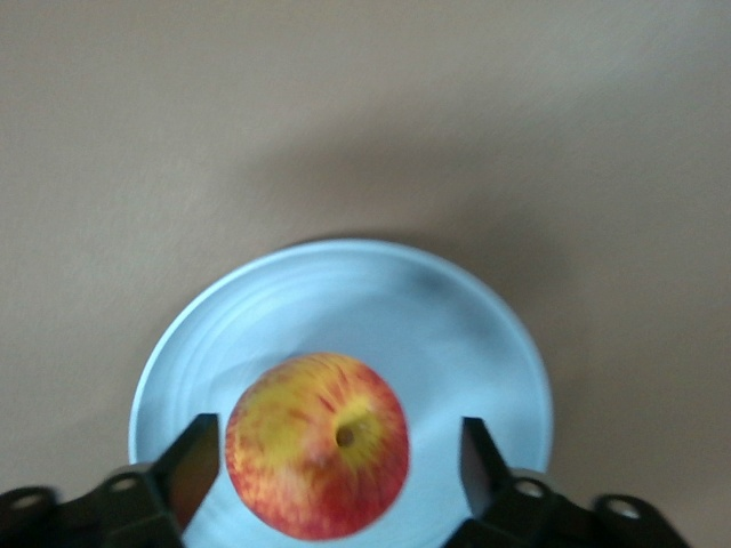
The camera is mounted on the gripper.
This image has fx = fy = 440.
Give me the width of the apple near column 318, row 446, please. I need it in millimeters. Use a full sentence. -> The true width of the apple near column 318, row 446 is 55 mm.
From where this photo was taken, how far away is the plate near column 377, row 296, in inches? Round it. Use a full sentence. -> Along the camera's viewing axis, the plate near column 377, row 296 is 8 in out.
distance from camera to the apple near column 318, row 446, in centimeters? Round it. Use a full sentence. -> Relative to the camera, the apple near column 318, row 446 sits at a depth of 13 cm.
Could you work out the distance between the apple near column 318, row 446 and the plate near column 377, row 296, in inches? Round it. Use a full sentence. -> The straight-line distance between the apple near column 318, row 446 and the plate near column 377, row 296 is 4 in.
